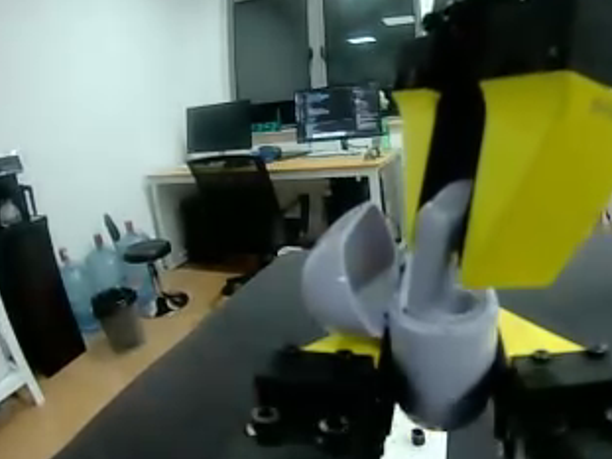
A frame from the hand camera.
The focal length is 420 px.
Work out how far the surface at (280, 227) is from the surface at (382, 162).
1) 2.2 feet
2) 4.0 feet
1)

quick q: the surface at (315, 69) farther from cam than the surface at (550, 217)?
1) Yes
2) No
1)

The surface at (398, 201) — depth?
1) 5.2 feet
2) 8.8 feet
2)

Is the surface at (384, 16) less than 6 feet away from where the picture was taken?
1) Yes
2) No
2)

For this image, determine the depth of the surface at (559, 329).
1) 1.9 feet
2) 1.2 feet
2)

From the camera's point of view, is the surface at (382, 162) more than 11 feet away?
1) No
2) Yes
1)

